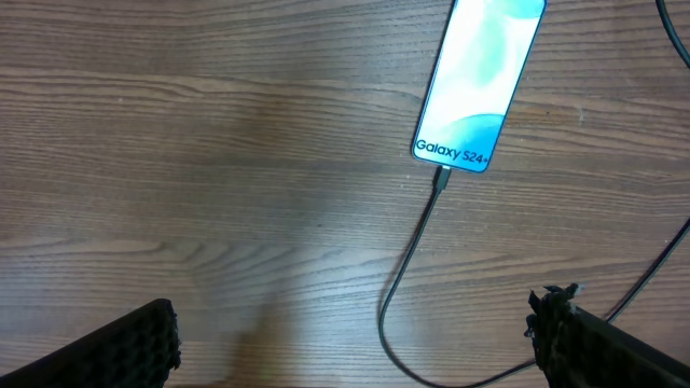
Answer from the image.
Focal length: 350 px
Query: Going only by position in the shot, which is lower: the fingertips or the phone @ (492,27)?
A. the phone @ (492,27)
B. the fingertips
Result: B
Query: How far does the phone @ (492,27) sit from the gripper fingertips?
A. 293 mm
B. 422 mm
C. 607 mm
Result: A
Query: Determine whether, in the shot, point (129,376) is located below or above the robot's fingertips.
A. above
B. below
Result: B
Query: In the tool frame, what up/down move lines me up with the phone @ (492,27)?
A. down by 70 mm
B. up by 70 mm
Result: B
